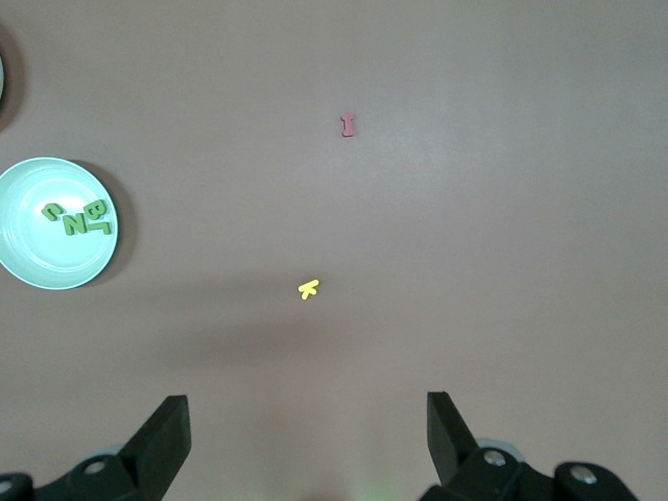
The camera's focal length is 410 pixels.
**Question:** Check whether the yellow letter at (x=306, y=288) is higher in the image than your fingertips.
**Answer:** yes

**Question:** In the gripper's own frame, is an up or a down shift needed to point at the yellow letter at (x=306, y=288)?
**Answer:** down

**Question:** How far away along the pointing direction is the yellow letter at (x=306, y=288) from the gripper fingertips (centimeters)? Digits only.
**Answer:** 41.6

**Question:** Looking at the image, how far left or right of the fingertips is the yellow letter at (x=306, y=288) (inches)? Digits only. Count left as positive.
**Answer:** 1.1

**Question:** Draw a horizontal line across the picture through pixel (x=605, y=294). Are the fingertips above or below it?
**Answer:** below

